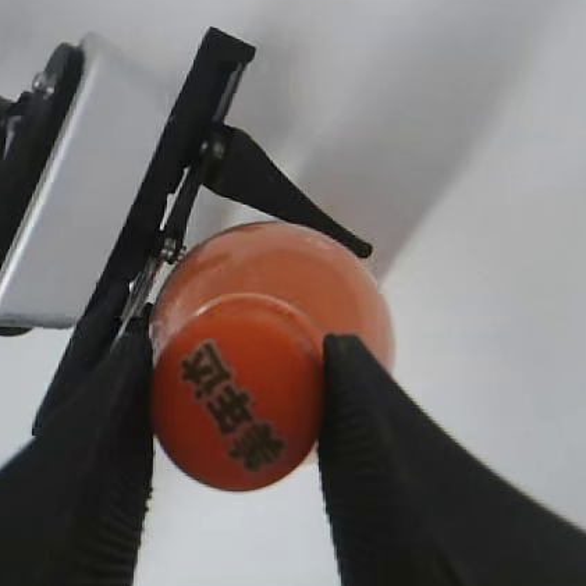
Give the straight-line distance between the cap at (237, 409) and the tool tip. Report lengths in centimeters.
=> 1.5 centimeters
